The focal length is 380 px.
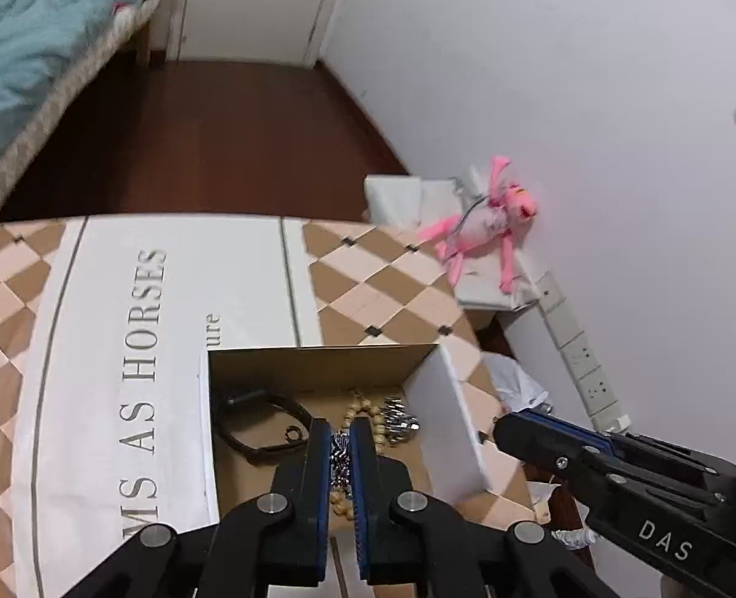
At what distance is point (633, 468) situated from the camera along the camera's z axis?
105 mm

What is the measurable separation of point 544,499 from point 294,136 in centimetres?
151.6

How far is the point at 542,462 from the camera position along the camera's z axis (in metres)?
0.136

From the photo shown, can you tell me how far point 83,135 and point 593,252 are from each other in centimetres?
170.2

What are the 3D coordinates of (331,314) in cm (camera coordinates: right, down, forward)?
(-3.5, 1.4, 36.2)

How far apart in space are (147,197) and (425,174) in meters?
0.922

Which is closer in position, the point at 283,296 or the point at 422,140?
the point at 283,296

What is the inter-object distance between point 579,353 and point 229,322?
0.770 m

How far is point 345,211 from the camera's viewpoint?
123.6 cm

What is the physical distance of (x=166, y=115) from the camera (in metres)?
1.280

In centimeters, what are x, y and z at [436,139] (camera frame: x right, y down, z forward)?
(24.0, -55.1, 120.3)

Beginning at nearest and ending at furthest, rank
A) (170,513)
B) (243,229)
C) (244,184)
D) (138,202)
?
(170,513)
(243,229)
(138,202)
(244,184)

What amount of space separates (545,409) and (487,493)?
1.792 feet

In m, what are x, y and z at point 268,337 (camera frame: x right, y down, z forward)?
(-0.087, 0.034, 0.321)

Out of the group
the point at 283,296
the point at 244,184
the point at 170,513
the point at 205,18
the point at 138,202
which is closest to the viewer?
the point at 170,513

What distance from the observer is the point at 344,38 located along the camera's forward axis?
1.767 m

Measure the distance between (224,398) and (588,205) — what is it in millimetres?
820

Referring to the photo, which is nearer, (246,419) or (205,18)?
(246,419)

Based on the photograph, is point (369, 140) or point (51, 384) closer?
point (51, 384)

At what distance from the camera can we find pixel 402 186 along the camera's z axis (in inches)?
39.64

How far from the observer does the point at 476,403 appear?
0.356 metres

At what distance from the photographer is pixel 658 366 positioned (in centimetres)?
58.6

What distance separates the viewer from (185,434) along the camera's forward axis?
24.3 cm
